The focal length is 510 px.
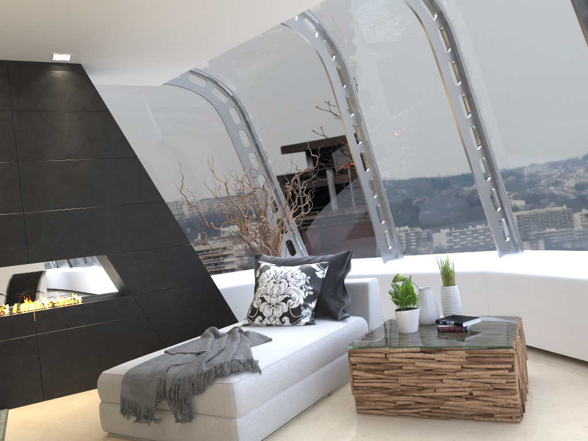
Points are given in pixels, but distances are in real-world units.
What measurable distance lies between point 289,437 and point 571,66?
10.0ft

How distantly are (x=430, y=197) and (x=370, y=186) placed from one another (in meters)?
0.70

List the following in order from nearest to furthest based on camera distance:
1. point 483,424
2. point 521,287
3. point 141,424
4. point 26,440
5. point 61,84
point 483,424
point 141,424
point 26,440
point 521,287
point 61,84

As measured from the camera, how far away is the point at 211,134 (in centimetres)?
613

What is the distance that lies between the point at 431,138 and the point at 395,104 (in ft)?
1.62

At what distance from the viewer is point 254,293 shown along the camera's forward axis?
14.0 ft

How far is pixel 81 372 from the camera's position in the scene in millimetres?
4426

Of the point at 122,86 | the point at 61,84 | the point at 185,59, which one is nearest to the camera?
the point at 61,84

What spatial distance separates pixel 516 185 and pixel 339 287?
1.84 meters

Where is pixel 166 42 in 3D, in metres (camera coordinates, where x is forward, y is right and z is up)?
(4.34, -1.09, 1.52)

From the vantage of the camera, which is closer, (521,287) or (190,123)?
(521,287)

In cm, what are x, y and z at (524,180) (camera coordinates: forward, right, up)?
(435, 197, 35)

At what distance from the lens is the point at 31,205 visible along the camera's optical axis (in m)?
4.33

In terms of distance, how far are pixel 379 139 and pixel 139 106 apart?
8.89 ft

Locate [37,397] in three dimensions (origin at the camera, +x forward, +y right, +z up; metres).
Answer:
(4.25, -2.14, -1.48)

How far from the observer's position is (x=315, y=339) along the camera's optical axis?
3.52 meters

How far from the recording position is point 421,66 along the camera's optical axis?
4.74 metres

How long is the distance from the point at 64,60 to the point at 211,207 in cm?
227

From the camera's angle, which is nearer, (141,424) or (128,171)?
(141,424)

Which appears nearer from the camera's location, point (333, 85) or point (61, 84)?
point (61, 84)

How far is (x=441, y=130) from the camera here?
4.83 meters

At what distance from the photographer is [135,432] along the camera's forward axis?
3.11m

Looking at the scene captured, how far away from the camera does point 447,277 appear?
354cm
